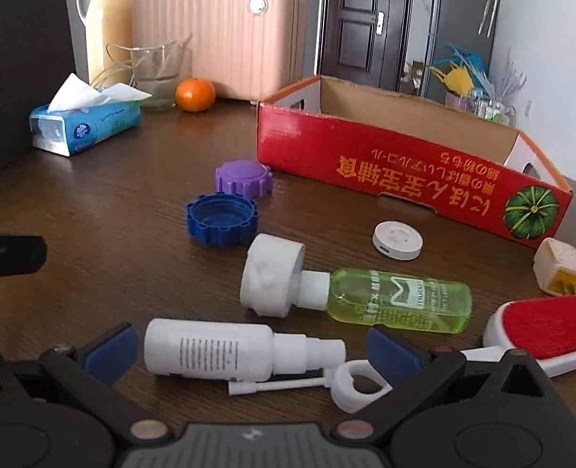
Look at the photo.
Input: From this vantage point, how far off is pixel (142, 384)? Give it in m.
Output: 0.157 m
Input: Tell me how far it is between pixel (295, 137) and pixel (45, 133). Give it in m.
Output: 0.329 m
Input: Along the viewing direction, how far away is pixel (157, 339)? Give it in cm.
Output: 15.1 cm
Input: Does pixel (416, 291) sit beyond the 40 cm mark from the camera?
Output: No
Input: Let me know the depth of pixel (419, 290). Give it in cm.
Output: 19.0 cm
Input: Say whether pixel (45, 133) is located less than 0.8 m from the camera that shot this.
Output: Yes
